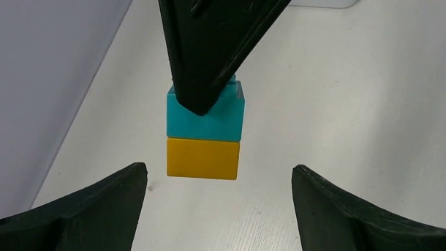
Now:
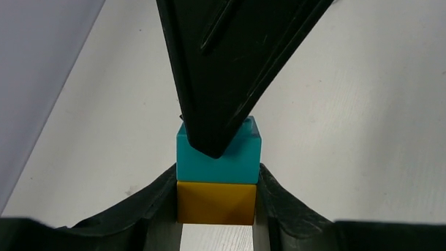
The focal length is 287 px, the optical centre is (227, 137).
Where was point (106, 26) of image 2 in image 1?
[130, 30]
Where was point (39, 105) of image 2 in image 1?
[67, 104]
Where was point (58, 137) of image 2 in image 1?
[84, 135]
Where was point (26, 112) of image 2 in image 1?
[55, 111]
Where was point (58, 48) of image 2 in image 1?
[86, 52]
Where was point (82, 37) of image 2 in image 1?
[107, 41]
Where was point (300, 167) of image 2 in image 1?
[316, 165]
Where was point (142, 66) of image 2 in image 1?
[163, 68]
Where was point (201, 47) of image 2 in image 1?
moved
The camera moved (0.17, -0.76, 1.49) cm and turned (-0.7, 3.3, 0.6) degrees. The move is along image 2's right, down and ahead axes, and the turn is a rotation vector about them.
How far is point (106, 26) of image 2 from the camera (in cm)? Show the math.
In image 1: (130, 30)
Lens distortion: small
Corrected for the turn = (130, 30) rotated by (0.7, -3.3, -0.6) degrees = (110, 25)
Disparity in x = 110 - 106 = 4 px, too small to triangulate
Depth by eye: about 55.9 cm
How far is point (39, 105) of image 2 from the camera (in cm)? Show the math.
In image 1: (67, 104)
Lens distortion: small
Corrected for the turn = (67, 104) rotated by (0.7, -3.3, -0.6) degrees = (44, 101)
Disparity in x = 44 - 39 = 5 px, too small to triangulate
Depth by eye: about 55.0 cm
